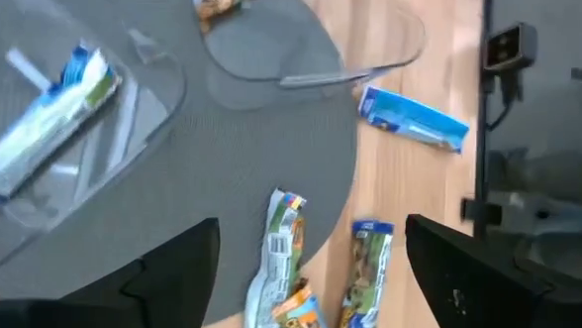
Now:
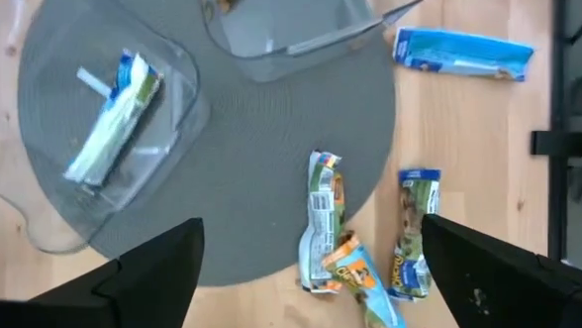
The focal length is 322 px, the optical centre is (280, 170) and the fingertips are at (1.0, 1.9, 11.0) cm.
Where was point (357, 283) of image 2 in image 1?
out of view
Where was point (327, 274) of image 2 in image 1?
[275, 326]
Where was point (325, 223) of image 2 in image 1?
[281, 268]
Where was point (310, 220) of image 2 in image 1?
[263, 264]
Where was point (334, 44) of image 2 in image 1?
[323, 85]
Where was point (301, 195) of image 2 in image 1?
[256, 235]
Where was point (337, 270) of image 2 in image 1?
[286, 321]
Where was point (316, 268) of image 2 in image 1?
[264, 318]
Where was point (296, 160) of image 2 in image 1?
[254, 197]
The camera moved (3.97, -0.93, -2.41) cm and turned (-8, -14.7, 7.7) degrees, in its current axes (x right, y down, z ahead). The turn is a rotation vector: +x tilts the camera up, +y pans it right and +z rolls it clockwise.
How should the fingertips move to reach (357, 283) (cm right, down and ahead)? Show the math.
Same point in image 1: out of view, so can't triangulate
Depth by eye ≈ 31.1 cm
Right of the camera = (x - centre x) · depth / focal length = (357 - 280) · 31.1 / 322 = 7.4 cm
Down from the camera = (y - centre y) · depth / focal length = (283 - 170) · 31.1 / 322 = 10.9 cm
Offset = (right, down, depth) - fingertips = (7.4, 10.9, 31.1) - (1.0, 1.9, 11.0) = (6.4, 9.0, 20.1) cm
Between the fingers? no
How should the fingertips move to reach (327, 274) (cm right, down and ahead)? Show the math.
Same point in image 1: (275, 326)
Lens distortion: small
With the camera's turn undone = (275, 326) rotated by (8, 14.7, -7.7) degrees = (375, 272)
Parallax in x = 375 - 327 = 48 px
Pixels from centre = 375 - 280 = 95 px
Depth = (focal length · move right - pixels from centre · move ahead) / parallax = (322 · 3.97 - 95 · (-2.41)) / 48 = (1278.34 - (-228.95)) / 48 = 1507.29 / 48 = 31.4 cm
Right of the camera ≈ 4.5 cm
Down from the camera ≈ 10.3 cm
Offset = (right, down, depth) - fingertips = (4.5, 10.3, 31.4) - (1.0, 1.9, 11.0) = (3.5, 8.4, 20.4) cm
Between the fingers? no
